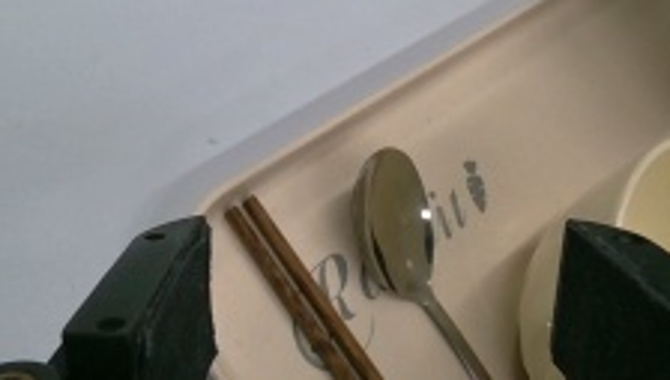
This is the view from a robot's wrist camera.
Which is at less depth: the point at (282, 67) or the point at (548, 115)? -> the point at (282, 67)
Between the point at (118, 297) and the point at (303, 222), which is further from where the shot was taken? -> the point at (303, 222)
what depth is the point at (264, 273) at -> 19.5 cm
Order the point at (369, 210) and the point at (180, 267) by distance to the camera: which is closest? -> the point at (180, 267)
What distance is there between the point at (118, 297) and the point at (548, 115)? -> 23.5 cm
